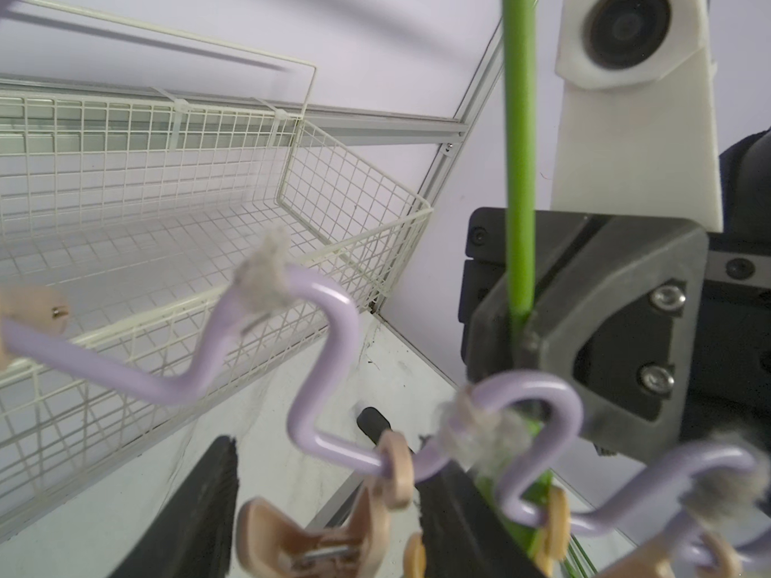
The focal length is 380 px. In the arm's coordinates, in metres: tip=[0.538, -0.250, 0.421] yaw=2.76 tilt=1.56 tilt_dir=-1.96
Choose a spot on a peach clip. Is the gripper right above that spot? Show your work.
Peach clip: at (308, 547)
Spot straight below the gripper: (332, 456)
Offset right in the image ~ -0.002 m
Offset up in the image ~ -0.014 m
Image right, in the arm's axes = (cos(yaw), sin(yaw)) = (cos(2.76), sin(2.76)) = (-0.928, 0.372)
Image up, in the arm's axes = (-sin(yaw), cos(yaw)) = (-0.372, -0.928)
Move = offset right * image right + offset up * image up = -0.002 * (-0.928, 0.372) + (-0.014) * (-0.372, -0.928) = (0.007, 0.012) m
New position = tip + move = (0.538, -0.250) + (0.007, 0.012) = (0.545, -0.238) m
Distance to move = sqrt(0.007**2 + 0.012**2) = 0.014 m
Lined up (within 0.02 m)? 0.014 < 0.02, so yes
